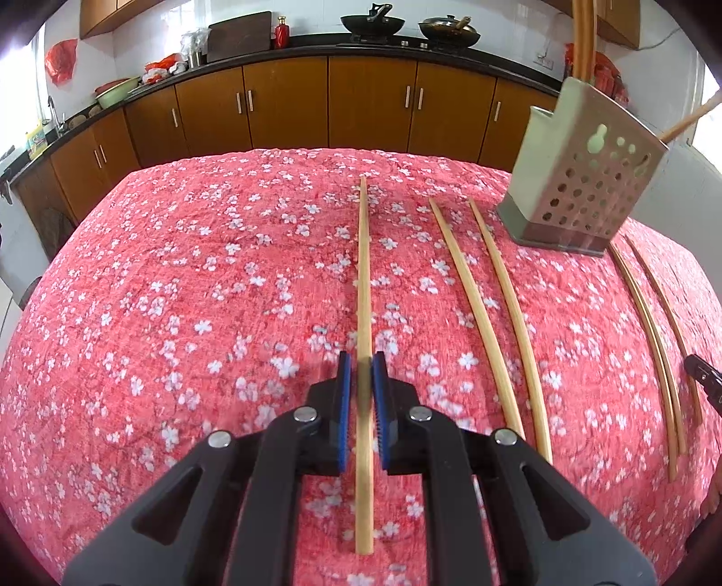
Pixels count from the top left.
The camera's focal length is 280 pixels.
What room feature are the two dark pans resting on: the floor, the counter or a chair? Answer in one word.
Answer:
Counter
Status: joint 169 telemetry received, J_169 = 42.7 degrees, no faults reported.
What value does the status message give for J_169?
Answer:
42.7 degrees
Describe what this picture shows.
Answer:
A dark two-fingered gripper reaches over a table with a red-pink floral cloth, where long thin wooden sticks lie near a perforated holder, with a kitchen counter behind.
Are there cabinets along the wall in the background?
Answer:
Yes, there are.
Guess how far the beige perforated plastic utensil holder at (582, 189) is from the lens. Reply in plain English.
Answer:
The depth is 14.5 centimeters.
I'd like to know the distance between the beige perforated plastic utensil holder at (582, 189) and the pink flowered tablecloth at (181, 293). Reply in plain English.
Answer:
It's about 28.7 centimeters.
